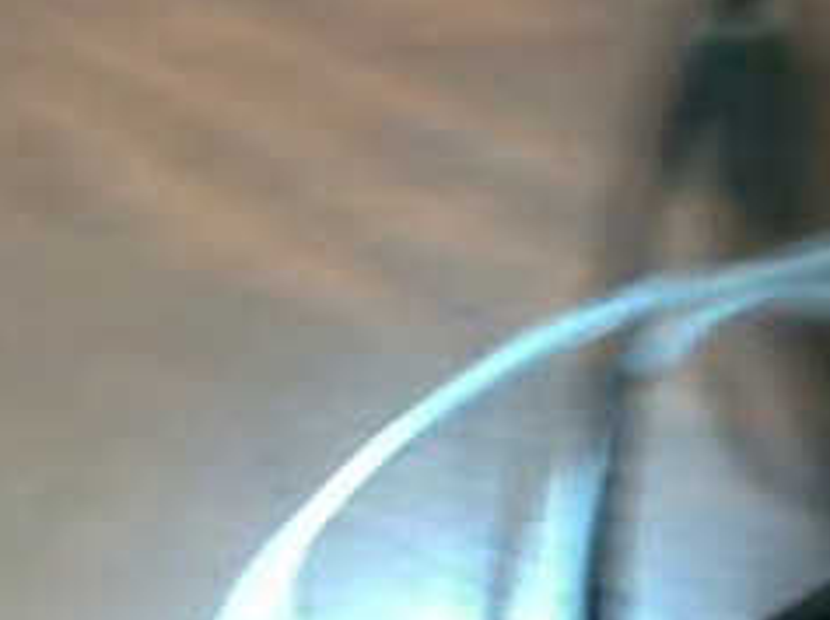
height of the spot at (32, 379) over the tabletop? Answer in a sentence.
Measured up from the tabletop, the spot at (32, 379) is at 0.0 centimeters.

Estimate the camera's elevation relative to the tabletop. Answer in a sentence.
The lens's height over the tabletop is 17.0 centimeters.

